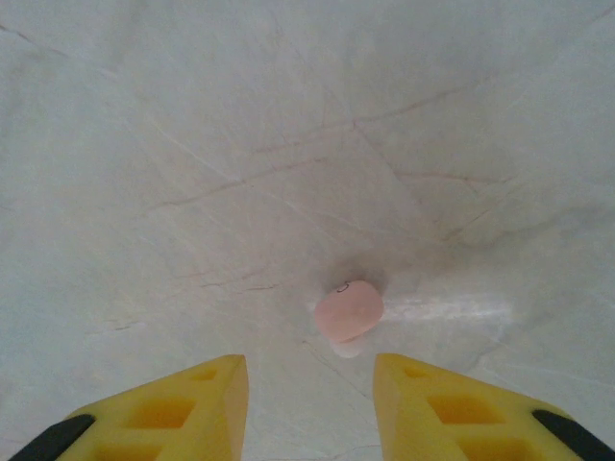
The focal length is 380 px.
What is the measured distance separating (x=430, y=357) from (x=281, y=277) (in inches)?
2.17

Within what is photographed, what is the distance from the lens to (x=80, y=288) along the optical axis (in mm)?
157

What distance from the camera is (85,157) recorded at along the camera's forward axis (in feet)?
0.423

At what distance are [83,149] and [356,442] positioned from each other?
0.148 metres

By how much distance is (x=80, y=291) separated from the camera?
0.158 meters

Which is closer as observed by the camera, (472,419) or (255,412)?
(472,419)

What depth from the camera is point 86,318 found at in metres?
0.164

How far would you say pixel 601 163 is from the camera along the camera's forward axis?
0.087m

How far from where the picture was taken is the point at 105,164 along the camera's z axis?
0.128 m

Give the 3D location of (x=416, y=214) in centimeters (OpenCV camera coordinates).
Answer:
(3.1, -0.5, 10.4)

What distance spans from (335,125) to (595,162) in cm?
6.2

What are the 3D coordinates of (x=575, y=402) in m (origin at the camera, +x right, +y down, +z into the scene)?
(0.083, 0.052, 0.114)

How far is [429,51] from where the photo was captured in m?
0.088

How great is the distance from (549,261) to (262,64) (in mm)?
92

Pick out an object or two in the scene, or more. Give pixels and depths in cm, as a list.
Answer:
- bare tabletop [192, 144]: 11.5 cm
- pale pink earbud [348, 312]: 11.2 cm

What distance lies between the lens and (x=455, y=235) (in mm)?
104

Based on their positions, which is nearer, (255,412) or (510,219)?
(510,219)

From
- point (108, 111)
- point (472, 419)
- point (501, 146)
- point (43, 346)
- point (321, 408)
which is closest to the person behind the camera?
point (472, 419)
